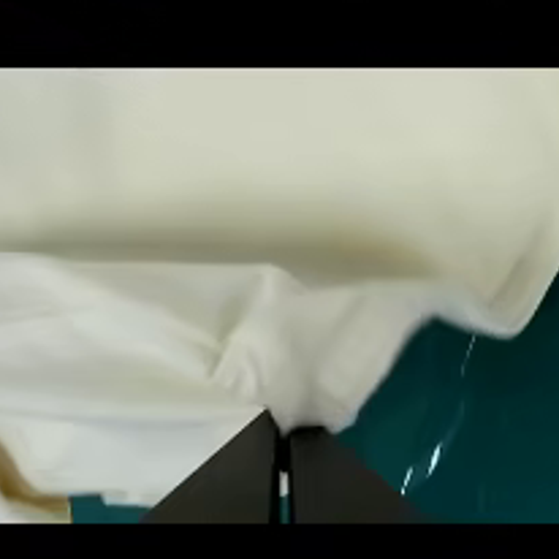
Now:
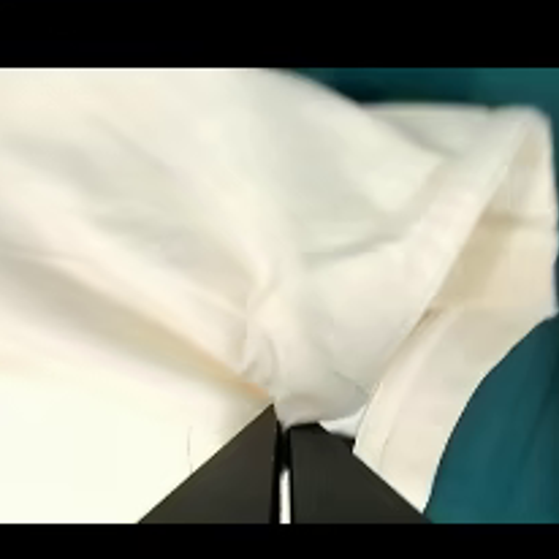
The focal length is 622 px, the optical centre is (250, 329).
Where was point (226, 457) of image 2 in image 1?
on the gripper
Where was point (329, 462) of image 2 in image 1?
on the gripper
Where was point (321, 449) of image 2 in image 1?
on the gripper
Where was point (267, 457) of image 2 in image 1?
on the gripper
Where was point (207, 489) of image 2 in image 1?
on the gripper
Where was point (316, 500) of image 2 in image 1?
on the gripper
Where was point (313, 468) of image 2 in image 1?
on the gripper
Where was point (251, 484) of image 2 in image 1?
on the gripper
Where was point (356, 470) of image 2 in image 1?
on the gripper
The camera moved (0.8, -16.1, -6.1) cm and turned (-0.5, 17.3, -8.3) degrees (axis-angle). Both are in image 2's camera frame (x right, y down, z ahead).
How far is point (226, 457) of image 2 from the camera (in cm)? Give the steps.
Match in image 1: it moves with the camera, so can't triangulate
Depth by eye ≈ 13.2 cm
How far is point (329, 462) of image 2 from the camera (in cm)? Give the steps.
Match in image 1: it moves with the camera, so can't triangulate
Depth by eye ≈ 12.9 cm
